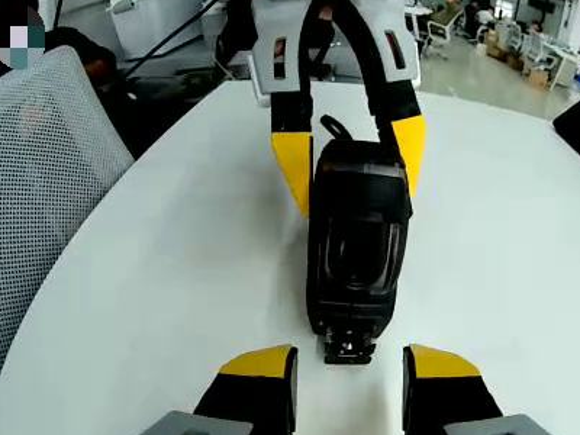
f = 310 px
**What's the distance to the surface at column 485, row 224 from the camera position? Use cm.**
24.4 centimetres

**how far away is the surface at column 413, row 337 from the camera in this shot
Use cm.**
17.5 centimetres

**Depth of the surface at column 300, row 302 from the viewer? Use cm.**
20.1 centimetres

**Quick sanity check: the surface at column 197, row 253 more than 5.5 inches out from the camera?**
yes

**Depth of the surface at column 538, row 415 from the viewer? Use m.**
0.113 metres

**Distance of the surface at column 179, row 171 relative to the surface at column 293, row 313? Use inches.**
8.2 inches

